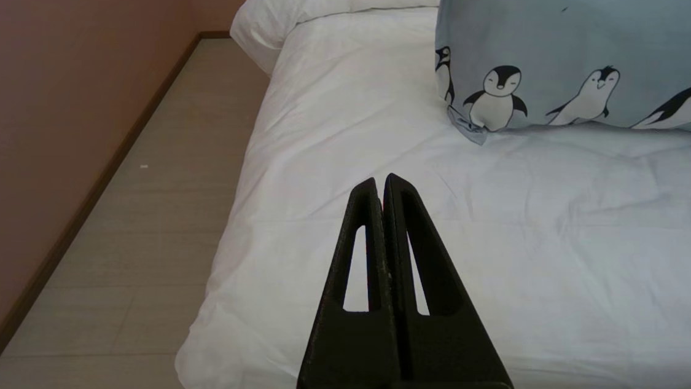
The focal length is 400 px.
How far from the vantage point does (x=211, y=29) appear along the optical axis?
8.171 feet

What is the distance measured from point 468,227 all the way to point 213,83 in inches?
72.91

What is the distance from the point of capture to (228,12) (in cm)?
243.1

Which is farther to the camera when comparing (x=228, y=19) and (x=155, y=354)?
(x=228, y=19)

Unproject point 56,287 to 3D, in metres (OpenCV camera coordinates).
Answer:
(-0.822, 0.264, 1.115)

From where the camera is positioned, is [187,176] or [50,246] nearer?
[50,246]

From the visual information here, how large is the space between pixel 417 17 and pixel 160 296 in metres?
0.986

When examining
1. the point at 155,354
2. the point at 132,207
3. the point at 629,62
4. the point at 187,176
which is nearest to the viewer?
the point at 629,62

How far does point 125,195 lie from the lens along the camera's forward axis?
4.586ft

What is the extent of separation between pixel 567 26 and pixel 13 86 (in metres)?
1.314

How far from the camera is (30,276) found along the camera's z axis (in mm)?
1092

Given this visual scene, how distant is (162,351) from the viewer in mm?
963

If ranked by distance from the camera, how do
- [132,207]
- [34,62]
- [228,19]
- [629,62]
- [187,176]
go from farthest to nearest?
1. [228,19]
2. [187,176]
3. [132,207]
4. [34,62]
5. [629,62]

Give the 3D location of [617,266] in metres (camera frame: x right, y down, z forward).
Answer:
(0.283, 0.075, 0.409)

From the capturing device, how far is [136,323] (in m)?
1.023

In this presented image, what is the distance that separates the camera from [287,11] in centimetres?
99.0

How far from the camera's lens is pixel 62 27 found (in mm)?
1284

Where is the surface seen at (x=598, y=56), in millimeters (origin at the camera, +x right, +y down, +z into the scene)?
(299, -162, 472)

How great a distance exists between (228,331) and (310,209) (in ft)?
0.540

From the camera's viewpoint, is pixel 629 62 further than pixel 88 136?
No

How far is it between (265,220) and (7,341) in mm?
991

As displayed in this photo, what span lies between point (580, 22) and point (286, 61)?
21.86 inches

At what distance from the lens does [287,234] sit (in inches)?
17.88
